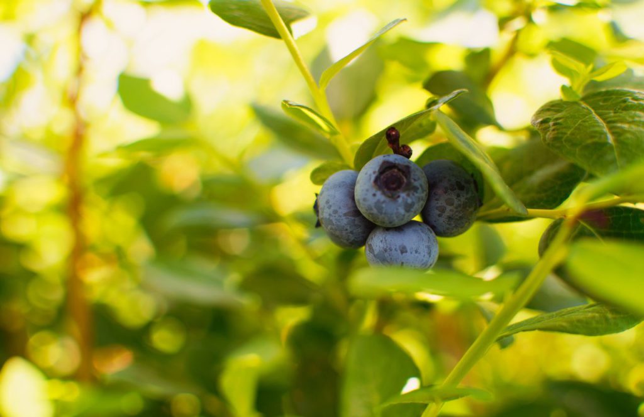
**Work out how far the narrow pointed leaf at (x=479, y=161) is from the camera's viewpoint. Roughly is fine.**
about 0.14 m

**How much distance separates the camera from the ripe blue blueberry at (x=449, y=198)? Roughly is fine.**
about 0.16 m

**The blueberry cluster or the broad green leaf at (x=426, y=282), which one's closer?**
the broad green leaf

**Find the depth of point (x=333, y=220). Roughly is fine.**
about 0.16 m

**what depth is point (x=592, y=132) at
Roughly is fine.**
about 0.15 m

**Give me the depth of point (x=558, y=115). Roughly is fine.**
about 0.15 m

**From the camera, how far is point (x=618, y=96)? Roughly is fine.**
about 0.16 m

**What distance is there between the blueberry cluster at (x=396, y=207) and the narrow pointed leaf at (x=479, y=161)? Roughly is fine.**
about 0.02 m

